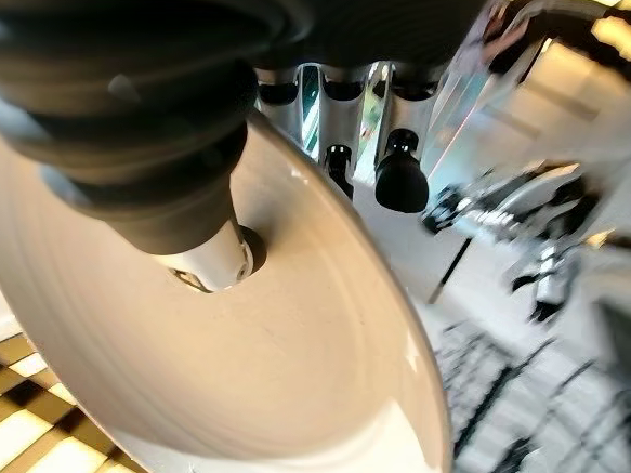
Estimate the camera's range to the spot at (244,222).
114 mm.
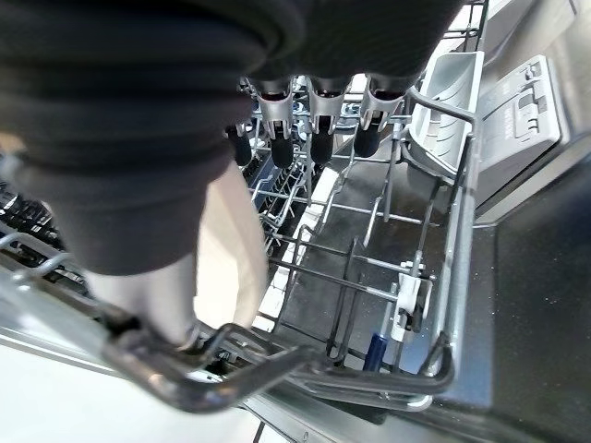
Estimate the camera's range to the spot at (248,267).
142 mm.
